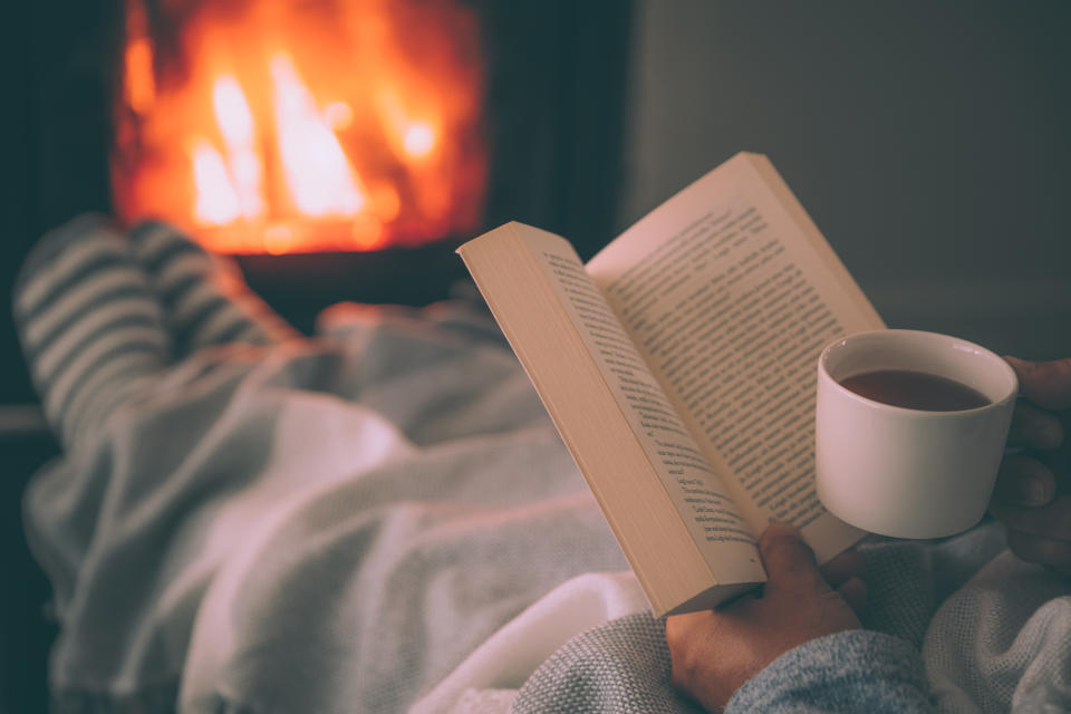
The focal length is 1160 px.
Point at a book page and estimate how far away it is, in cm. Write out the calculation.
Pixel: (739, 331)
Edges: (698, 181), (822, 559)
Size in the image = √((822 − 698)² + (559 − 181)²) = 398 px
Actual size ≈ 18.9 cm
Distance from the camera = focal length × actual size / size in the image = 1160 × 18.9 / 398 = 55.1 cm
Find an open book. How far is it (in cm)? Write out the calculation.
Pixel: (686, 370)
Edges: (653, 213), (733, 595)
Size in the image = √((733 − 653)² + (595 − 213)²) = 390 px
Actual size ≈ 18.0 cm
Distance from the camera = focal length × actual size / size in the image = 1160 × 18.0 / 390 = 53.5 cm
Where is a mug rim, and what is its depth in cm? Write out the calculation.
Pixel: (932, 337)
Edges: (818, 359), (1016, 384)
Size in the image = √((1016 − 818)² + (384 − 359)²) = 200 px
Actual size ≈ 8.4 cm
Distance from the camera = focal length × actual size / size in the image = 1160 × 8.4 / 200 = 48.7 cm
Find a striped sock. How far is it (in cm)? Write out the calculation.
Pixel: (86, 326)
Edges: (81, 216), (90, 433)
Size in the image = √((90 − 81)² + (433 − 216)²) = 217 px
Actual size ≈ 21.2 cm
Distance from the camera = focal length × actual size / size in the image = 1160 × 21.2 / 217 = 113.3 cm
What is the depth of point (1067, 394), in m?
0.479
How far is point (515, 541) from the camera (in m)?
0.663
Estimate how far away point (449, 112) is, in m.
1.455
